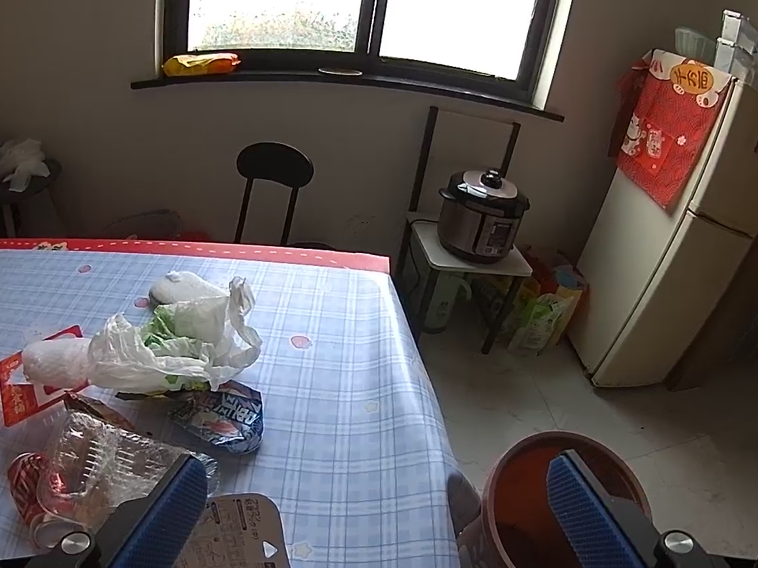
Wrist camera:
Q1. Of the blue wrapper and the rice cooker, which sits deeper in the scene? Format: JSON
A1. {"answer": "rice cooker"}

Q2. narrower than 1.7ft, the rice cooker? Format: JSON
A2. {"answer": true}

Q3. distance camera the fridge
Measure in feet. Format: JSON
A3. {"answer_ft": 4.1}

